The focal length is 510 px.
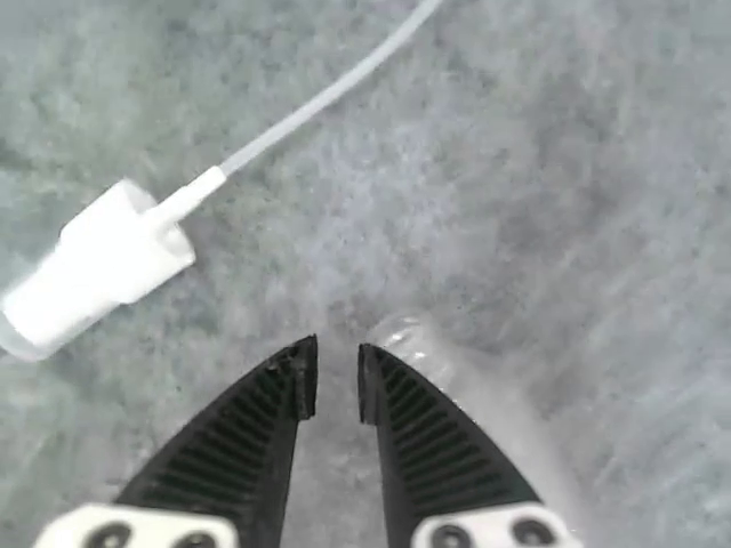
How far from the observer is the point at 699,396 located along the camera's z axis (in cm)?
19.8

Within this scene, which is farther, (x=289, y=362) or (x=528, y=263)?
(x=528, y=263)

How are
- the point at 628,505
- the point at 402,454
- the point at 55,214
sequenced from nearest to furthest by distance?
1. the point at 402,454
2. the point at 55,214
3. the point at 628,505

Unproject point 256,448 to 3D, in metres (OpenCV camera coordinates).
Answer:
(-0.022, 0.032, 0.096)

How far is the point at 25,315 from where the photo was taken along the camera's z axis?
119 mm

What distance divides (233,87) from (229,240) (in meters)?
0.04

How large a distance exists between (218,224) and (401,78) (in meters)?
0.06

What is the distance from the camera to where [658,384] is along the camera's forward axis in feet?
0.63

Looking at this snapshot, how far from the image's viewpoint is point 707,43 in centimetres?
16.8

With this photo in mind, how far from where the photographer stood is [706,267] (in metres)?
0.19

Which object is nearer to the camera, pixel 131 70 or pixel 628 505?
pixel 131 70

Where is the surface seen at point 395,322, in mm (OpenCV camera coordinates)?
(6, 15, 158)

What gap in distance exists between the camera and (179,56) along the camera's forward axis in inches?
5.05

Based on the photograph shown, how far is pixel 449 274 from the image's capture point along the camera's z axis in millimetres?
159

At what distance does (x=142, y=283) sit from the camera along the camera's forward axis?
122 mm

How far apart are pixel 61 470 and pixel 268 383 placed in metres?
0.07

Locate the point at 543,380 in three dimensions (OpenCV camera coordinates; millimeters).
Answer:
(57, 36, 177)

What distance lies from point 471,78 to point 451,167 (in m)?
0.03

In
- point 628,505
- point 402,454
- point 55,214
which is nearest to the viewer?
point 402,454

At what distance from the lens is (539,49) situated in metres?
0.15

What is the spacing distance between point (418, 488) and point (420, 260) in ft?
0.26

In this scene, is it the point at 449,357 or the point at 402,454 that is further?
the point at 449,357
